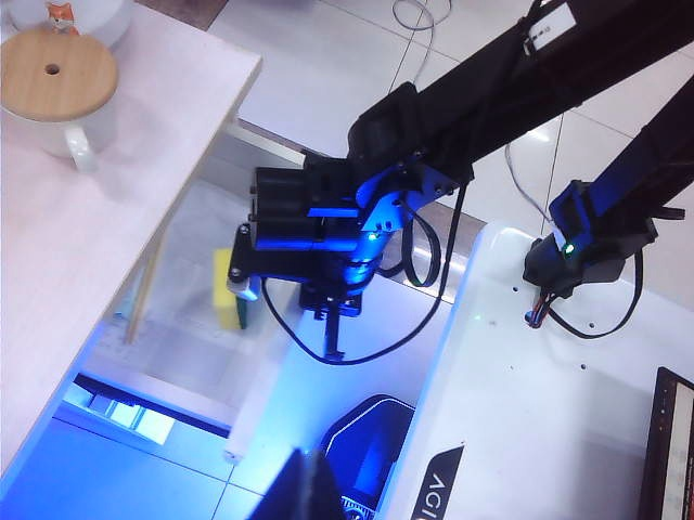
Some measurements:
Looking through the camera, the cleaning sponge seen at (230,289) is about 17.2in away.
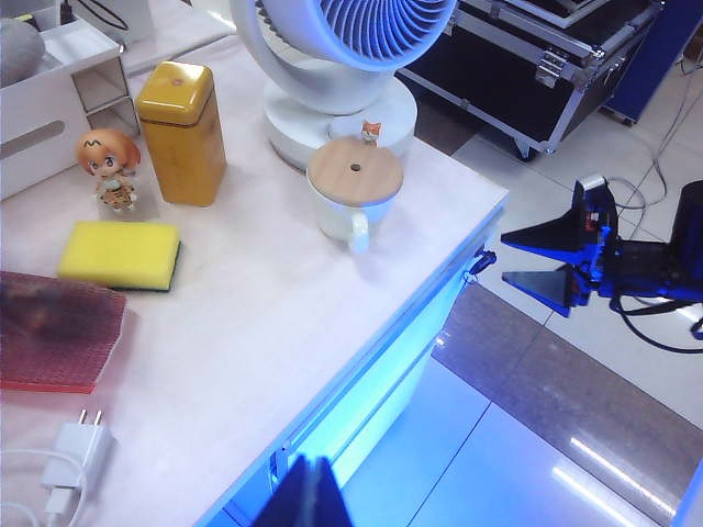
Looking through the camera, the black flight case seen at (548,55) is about 60.8in away.
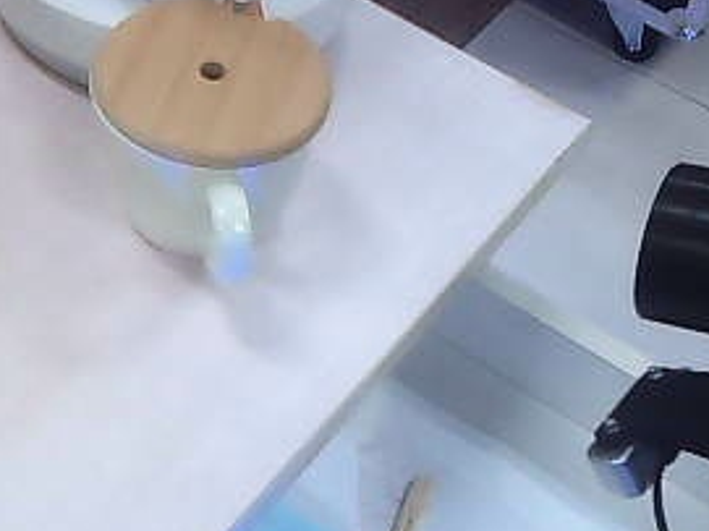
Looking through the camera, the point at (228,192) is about 19.8in away.
